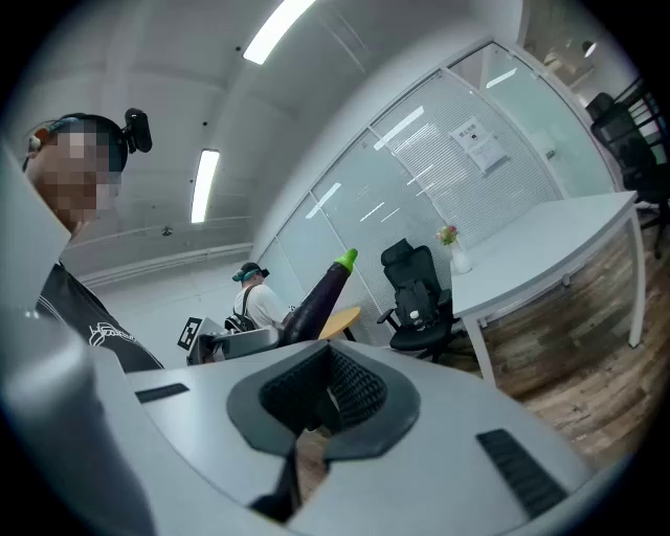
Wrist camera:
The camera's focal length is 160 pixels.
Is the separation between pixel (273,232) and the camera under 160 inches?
Yes.

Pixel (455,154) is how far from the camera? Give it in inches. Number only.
40.9

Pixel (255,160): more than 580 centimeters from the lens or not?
No.

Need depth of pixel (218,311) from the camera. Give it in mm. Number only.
2665

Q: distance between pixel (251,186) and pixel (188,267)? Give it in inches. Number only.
87.2

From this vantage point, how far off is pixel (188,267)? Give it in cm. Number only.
269.8

